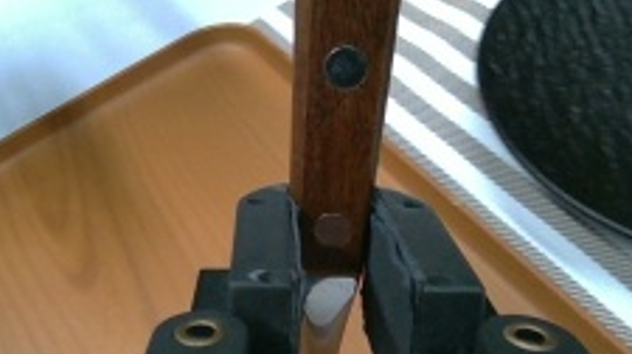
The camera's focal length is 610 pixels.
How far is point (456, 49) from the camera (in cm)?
31.2
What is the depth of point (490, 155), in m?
0.266
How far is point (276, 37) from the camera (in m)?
0.354
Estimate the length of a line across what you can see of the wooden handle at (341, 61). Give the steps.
Real size ≈ 1.2 cm
Edge pixels: (296, 59), (389, 64)
Size in the image = √((389 - 296)² + (64 - 59)²) = 93 px
